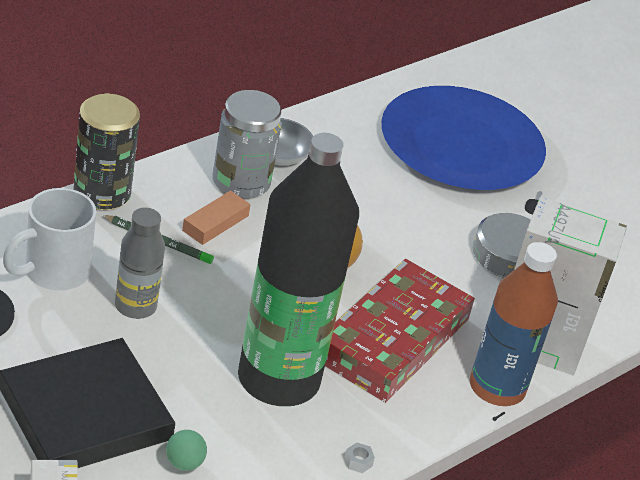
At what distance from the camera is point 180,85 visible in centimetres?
311.4

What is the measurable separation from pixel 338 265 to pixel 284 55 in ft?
5.55

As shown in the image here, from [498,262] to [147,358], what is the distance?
43.1cm

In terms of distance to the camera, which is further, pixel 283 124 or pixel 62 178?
pixel 62 178

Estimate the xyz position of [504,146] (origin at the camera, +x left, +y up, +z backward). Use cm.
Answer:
(-23.3, 11.8, -210.3)

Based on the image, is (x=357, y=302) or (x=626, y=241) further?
(x=626, y=241)

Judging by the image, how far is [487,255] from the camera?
1.91 m

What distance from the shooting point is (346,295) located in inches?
72.92

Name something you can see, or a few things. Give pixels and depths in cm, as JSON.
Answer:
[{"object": "pencil", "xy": [168, 240], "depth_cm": 185.9}, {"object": "can", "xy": [500, 242], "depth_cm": 191.0}]

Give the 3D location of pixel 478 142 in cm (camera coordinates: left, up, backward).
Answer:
(-20.0, 12.3, -210.1)

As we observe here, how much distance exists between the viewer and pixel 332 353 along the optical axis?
174.6 cm

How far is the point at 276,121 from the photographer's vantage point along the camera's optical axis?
189.1cm

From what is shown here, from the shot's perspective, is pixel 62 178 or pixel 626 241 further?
pixel 62 178

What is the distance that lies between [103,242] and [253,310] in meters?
0.27

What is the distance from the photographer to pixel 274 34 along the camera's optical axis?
10.798ft

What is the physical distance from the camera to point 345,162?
2.03 meters

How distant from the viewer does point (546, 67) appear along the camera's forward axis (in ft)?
7.42

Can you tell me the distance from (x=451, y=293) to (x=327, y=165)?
345mm
